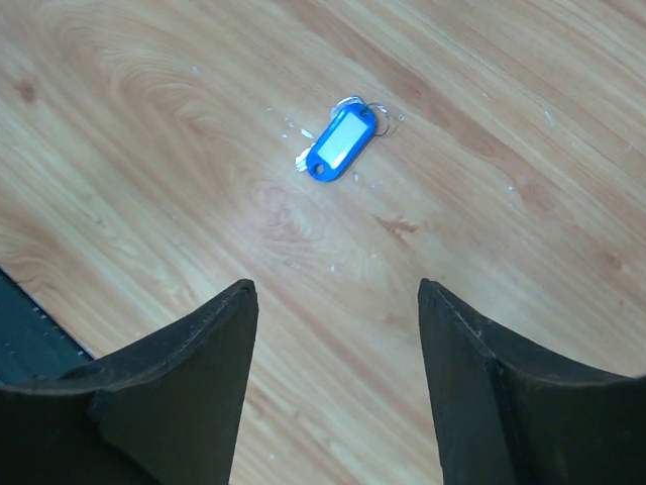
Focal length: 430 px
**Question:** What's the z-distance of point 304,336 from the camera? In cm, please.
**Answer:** Around 26.2 cm

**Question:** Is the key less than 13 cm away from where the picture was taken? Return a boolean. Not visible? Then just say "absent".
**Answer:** False

